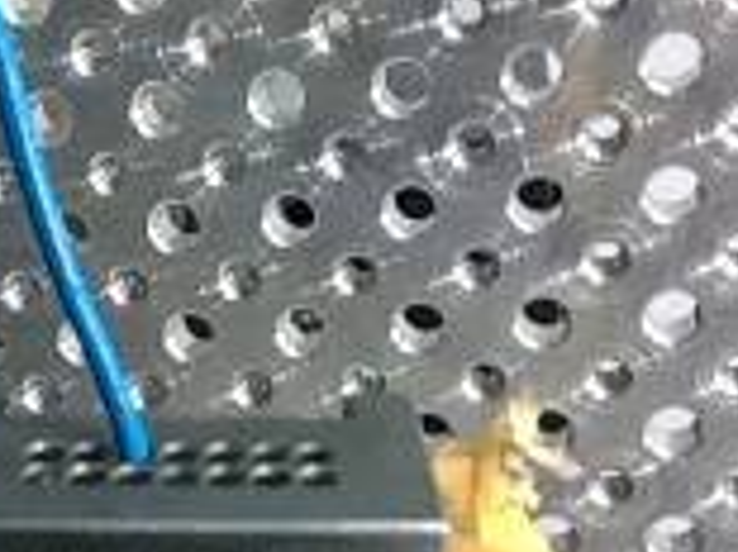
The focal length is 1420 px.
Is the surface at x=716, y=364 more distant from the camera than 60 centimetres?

no

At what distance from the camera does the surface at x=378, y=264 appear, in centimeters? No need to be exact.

24

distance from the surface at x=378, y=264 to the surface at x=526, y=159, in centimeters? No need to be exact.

3

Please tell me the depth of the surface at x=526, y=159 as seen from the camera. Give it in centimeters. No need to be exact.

23

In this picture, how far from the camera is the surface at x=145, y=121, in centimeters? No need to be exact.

24

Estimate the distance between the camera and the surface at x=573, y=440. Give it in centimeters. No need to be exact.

25

